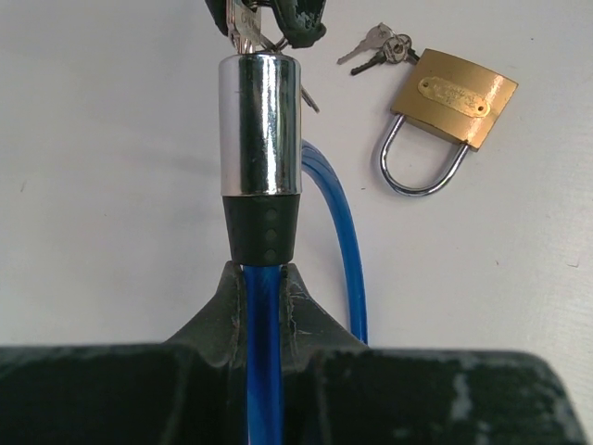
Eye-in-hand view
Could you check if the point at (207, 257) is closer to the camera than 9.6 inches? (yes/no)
no
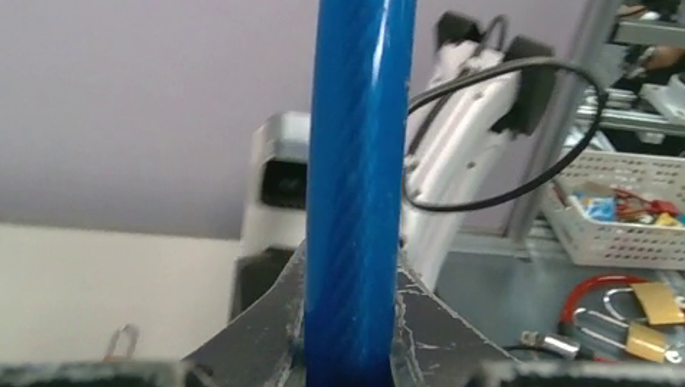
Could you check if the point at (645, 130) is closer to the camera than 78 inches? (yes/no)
yes
